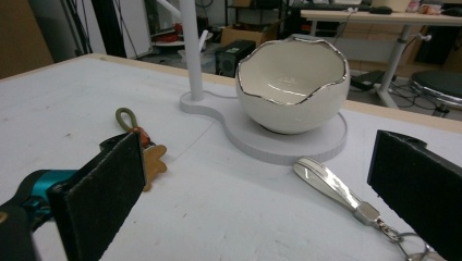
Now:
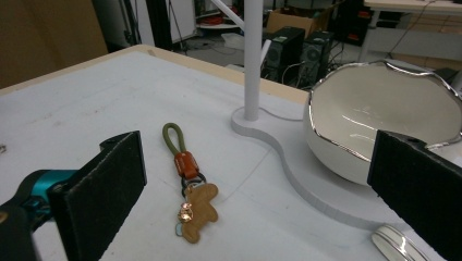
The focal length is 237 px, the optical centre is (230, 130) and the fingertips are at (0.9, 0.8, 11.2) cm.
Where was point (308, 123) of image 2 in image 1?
[238, 86]
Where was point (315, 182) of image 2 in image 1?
[251, 137]
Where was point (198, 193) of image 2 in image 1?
[149, 153]
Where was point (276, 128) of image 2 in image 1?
[219, 104]
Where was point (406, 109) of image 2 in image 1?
[313, 72]
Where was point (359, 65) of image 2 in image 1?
[276, 42]
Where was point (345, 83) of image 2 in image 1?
[268, 58]
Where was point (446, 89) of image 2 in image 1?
[333, 51]
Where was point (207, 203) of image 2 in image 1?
[157, 160]
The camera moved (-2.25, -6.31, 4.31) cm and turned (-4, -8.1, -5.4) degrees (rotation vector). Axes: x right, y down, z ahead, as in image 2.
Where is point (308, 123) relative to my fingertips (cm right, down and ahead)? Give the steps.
Same point in image 1: (238, 86)
Lens distortion: small
Corrected for the turn = (238, 86) rotated by (4, 8.1, 5.4) degrees = (277, 70)
Disparity in y = 70 - 123 = -53 px
Pixels from centre = 70 - 130 = -60 px
Depth = (focal length * move down - pixels from centre * move ahead) / disparity = (237 * (-6.31) - (-60) * 4.31) / (-53) = (-1495.47 - (-258.6)) / (-53) = -1236.87 / (-53) = 23.3 cm
Right of the camera = (x - centre x) * depth / focal length = (308 - 230) * 23.3 / 237 = 7.7 cm
Down from the camera = (y - centre y) * depth / focal length = (123 - 130) * 23.3 / 237 = -0.7 cm
Offset = (right, down, depth) - fingertips = (7.7, -0.7, 23.3) - (0.9, 0.8, 11.2) = (6.8, -1.5, 12.1) cm
Would the fingertips close on that exact spot? no
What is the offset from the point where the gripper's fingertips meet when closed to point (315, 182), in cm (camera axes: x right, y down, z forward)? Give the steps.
Same point in image 1: (251, 137)
Lens distortion: small
Corrected for the turn = (251, 137) rotated by (4, 8.1, 5.4) degrees = (285, 124)
Disparity in y = 124 - 182 = -58 px
Pixels from centre = 124 - 130 = -6 px
Depth = (focal length * move down - pixels from centre * move ahead) / disparity = (237 * (-6.31) - (-6) * 4.31) / (-58) = (-1495.47 - (-25.86)) / (-58) = -1469.61 / (-58) = 25.3 cm
Right of the camera = (x - centre x) * depth / focal length = (315 - 230) * 25.3 / 237 = 9.1 cm
Down from the camera = (y - centre y) * depth / focal length = (182 - 130) * 25.3 / 237 = 5.6 cm
Offset = (right, down, depth) - fingertips = (9.1, 5.6, 25.3) - (0.9, 0.8, 11.2) = (8.2, 4.8, 14.1) cm
Would the fingertips close on that exact spot? no
